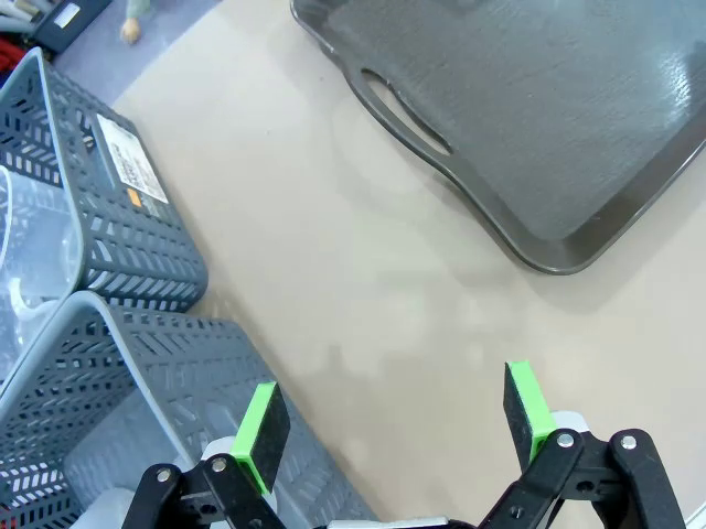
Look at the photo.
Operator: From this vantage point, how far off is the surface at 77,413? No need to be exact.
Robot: 25 cm
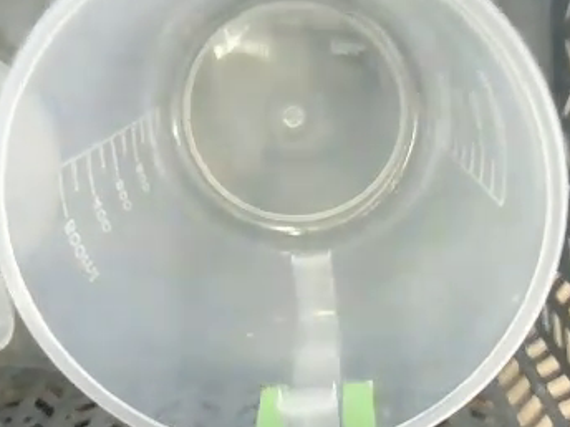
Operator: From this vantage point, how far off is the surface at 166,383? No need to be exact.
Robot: 12 cm
